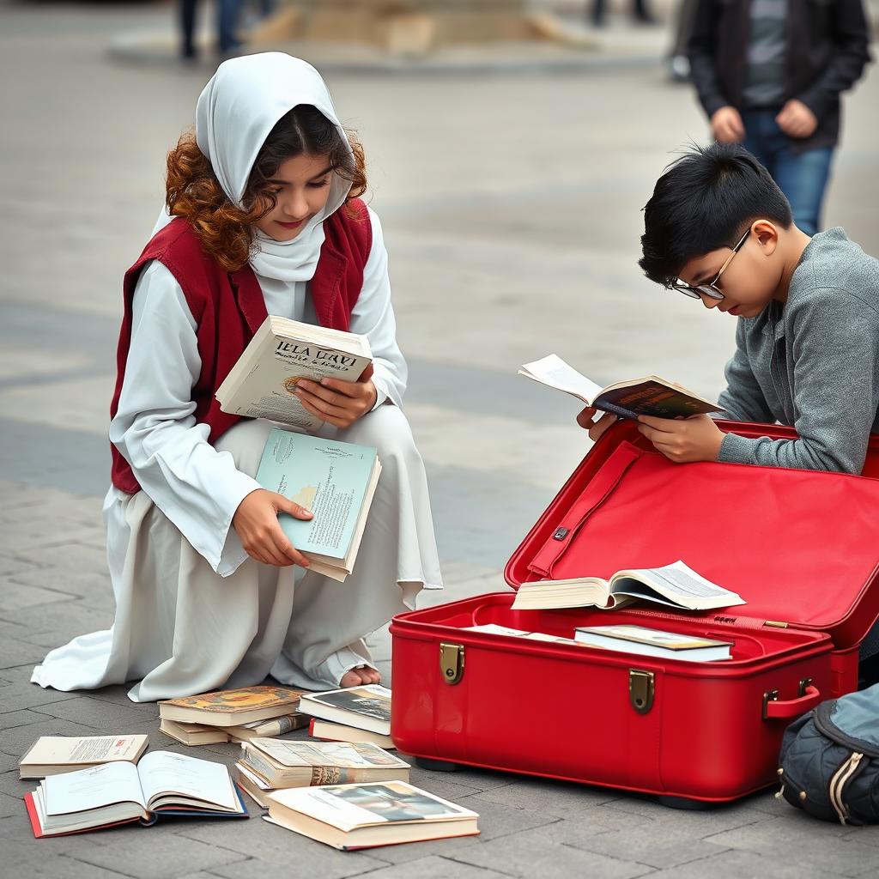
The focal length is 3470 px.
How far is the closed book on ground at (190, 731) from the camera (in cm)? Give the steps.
Opposite edges: (159, 729), (230, 740)
Actual size ≈ 14.9 cm
Size in pixels = √((230 − 159)² + (740 − 729)²) = 72 px
Depth = focal length × actual size ÷ size in pixels = 3470 × 14.9 ÷ 72 = 718.1 cm
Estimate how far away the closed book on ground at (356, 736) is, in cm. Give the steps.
Opposite edges: (308, 727), (394, 746)
Actual size ≈ 18.0 cm
Size in pixels = √((394 − 308)² + (746 − 727)²) = 88 px
Depth = focal length × actual size ÷ size in pixels = 3470 × 18.0 ÷ 88 = 709.8 cm
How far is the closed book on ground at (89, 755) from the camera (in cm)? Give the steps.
Opposite edges: (20, 761), (148, 739)
Actual size ≈ 25.1 cm
Size in pixels = √((148 − 20)² + (761 − 739)²) = 130 px
Depth = focal length × actual size ÷ size in pixels = 3470 × 25.1 ÷ 130 = 670.0 cm
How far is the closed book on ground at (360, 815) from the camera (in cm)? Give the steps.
Opposite edges: (269, 821), (465, 808)
Actual size ≈ 34.5 cm
Size in pixels = √((465 − 269)² + (821 − 808)²) = 196 px
Depth = focal length × actual size ÷ size in pixels = 3470 × 34.5 ÷ 196 = 610.8 cm
